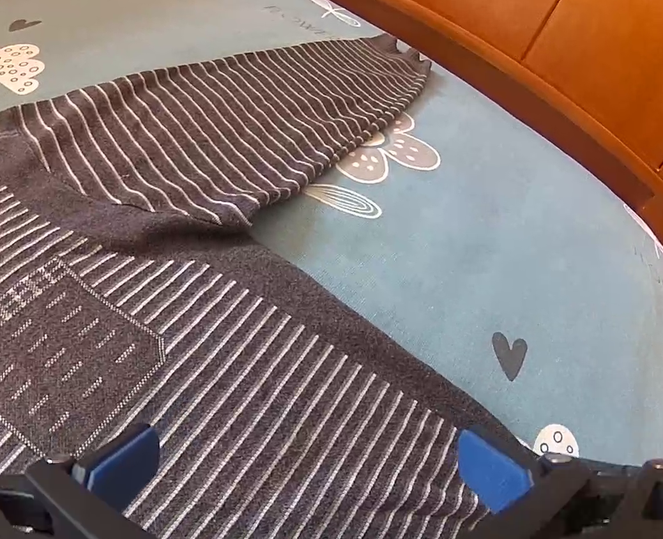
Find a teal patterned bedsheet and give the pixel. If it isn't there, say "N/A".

x=475, y=244

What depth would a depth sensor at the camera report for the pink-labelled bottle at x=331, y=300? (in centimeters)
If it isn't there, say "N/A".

N/A

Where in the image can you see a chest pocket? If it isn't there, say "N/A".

x=73, y=296

